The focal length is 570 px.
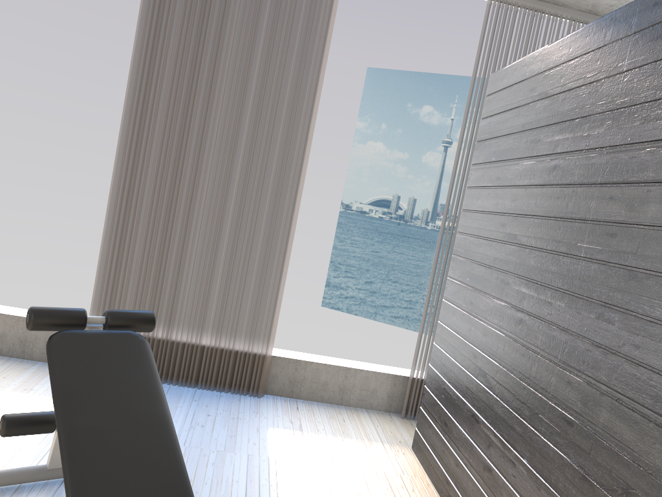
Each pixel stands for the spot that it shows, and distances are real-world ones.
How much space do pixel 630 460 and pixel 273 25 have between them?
2895 millimetres

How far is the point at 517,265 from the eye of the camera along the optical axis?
2.41 metres

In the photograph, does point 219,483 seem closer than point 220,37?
Yes

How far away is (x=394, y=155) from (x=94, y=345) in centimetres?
3246

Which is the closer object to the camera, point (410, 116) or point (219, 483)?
point (219, 483)

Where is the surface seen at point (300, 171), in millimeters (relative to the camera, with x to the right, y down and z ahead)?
(-184, -474, 3518)

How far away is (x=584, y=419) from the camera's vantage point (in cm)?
178

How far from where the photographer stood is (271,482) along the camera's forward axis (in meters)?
2.59

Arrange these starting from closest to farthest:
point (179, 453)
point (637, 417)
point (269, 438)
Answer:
1. point (637, 417)
2. point (179, 453)
3. point (269, 438)

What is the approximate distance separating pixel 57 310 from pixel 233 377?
70.5 inches

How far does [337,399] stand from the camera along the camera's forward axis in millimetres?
3769

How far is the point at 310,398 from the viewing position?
375 cm

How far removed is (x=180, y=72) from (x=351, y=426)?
2.34 meters

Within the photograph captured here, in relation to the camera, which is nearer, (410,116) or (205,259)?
(205,259)

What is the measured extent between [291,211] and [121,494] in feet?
7.16

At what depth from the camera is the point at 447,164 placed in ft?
106

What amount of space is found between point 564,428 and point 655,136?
37.6 inches

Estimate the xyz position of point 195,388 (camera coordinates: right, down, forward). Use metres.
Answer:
(-0.84, 0.87, 3.57)

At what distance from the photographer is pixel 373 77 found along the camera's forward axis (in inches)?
1342

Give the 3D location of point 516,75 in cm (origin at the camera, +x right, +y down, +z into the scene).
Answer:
(90, -84, 277)

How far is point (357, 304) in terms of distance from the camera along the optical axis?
3443cm

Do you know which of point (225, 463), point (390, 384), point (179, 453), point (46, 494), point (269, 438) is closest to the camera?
point (179, 453)

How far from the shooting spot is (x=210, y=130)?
136 inches
